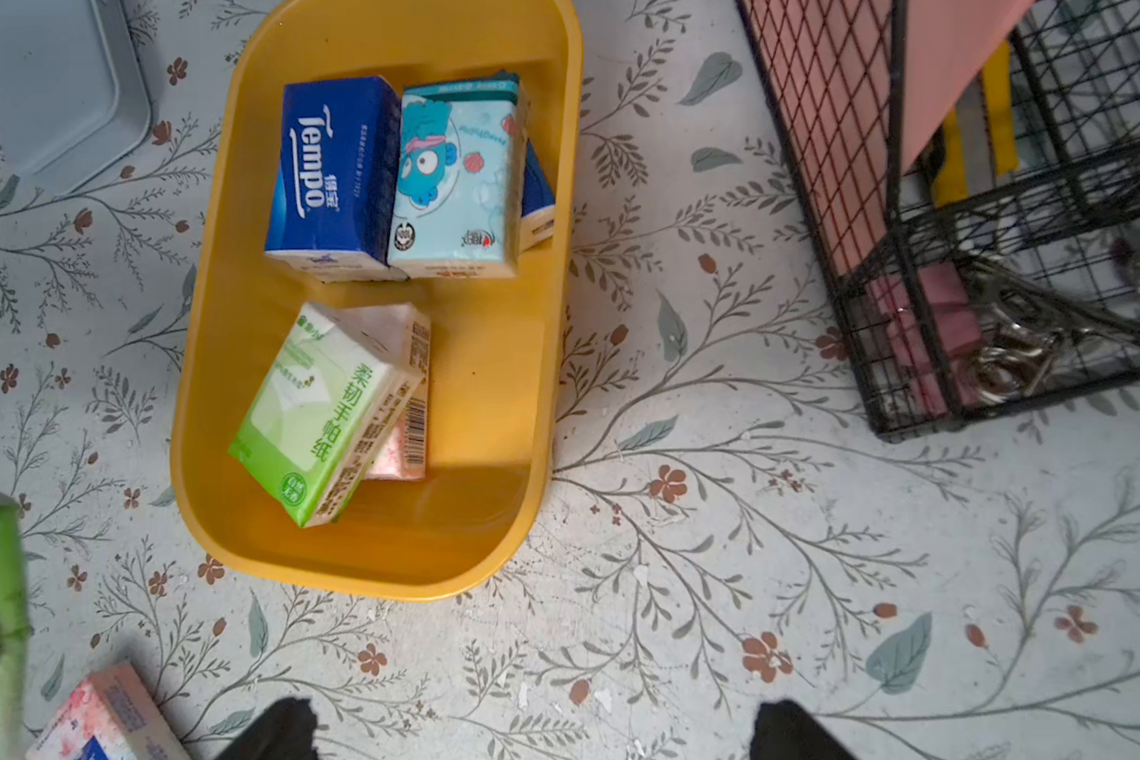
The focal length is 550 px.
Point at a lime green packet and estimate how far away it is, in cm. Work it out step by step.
Location: (333, 396)
Endpoints: (270, 494), (367, 335)
Apparent span = sqrt((367 - 270)^2 + (494 - 335)^2) = 186 px
Real span: about 7.4 cm
Depth = focal length * real span / apparent span = 550 * 7.4 / 186 = 21.9 cm
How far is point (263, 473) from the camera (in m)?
0.230
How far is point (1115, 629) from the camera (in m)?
0.205
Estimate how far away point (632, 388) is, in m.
0.258
